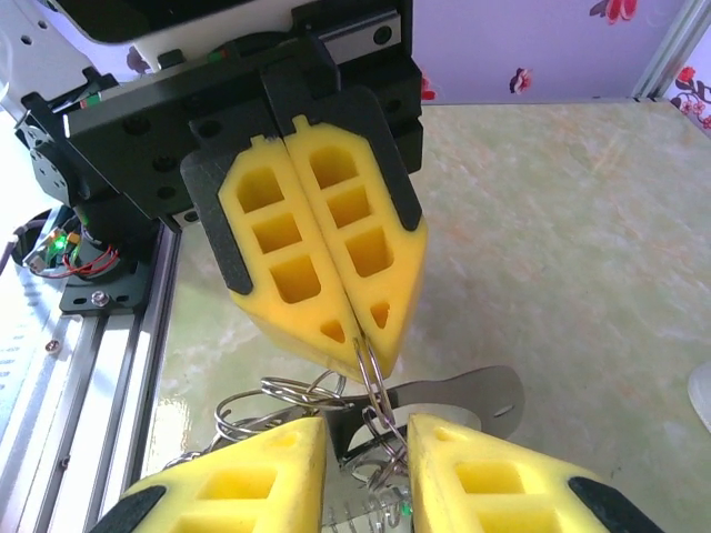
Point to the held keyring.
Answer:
(377, 383)

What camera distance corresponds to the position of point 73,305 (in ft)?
1.199

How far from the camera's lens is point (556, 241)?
46.0 cm

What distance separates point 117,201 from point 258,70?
313 millimetres

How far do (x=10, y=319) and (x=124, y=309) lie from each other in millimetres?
97

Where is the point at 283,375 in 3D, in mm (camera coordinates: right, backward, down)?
(-60, -345, 87)

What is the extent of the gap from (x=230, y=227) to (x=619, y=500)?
0.301ft

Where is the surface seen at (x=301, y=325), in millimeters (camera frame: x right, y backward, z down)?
(-13, -102, 14)

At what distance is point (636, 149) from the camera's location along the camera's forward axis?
0.583 m

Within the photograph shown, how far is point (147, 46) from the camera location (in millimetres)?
109

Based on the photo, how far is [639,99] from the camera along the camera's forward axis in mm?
698

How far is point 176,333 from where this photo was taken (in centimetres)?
36.5

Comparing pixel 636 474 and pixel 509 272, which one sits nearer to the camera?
pixel 636 474

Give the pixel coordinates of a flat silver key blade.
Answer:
(472, 393)

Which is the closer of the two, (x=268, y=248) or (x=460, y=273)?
(x=268, y=248)

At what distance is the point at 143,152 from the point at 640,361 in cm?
41.3

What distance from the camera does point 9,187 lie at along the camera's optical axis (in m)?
0.477

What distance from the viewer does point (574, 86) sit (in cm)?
72.8
